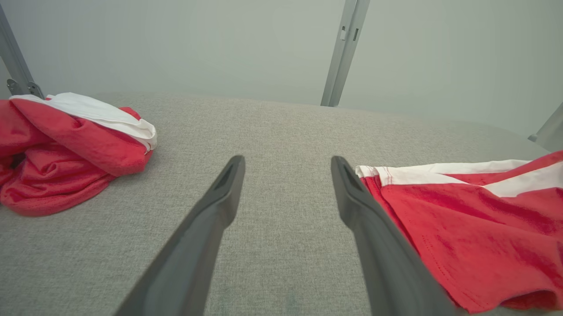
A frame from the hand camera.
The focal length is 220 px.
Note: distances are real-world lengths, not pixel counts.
Straight-line distance, the spot at [337, 127] to the spot at [200, 99]: 23.7 cm.
Straight-line distance, the spot at [152, 102] to the spot at [393, 26]: 67.2 cm.
Straight-line distance, the spot at [117, 135] to the spot at [440, 187]: 35.3 cm.
The camera sees the spot at [159, 65] at a depth of 59.9 cm.
